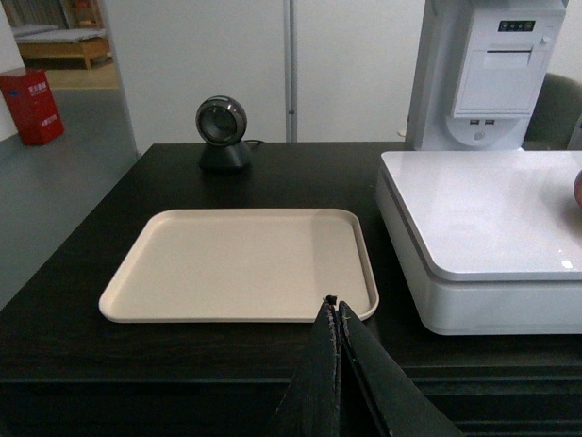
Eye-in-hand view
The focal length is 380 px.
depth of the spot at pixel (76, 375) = 355 mm.
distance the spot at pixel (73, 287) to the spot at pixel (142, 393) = 170 mm.
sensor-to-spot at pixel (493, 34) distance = 510 mm.
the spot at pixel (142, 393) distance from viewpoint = 359 mm.
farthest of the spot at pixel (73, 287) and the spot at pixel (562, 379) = The spot at pixel (73, 287).
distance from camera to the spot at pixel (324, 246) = 501 mm.
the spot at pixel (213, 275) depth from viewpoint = 460 mm.
